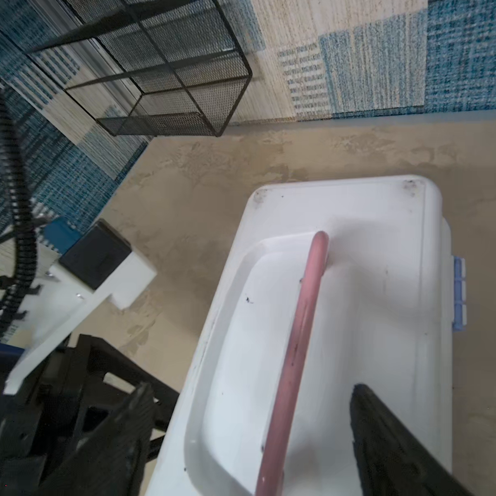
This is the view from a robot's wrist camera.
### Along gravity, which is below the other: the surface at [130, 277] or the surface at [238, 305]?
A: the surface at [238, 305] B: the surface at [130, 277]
A

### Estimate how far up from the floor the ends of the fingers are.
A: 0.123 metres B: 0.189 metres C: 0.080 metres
B

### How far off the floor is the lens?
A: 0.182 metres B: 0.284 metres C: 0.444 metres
B

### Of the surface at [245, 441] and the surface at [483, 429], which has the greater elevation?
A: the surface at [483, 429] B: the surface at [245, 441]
B

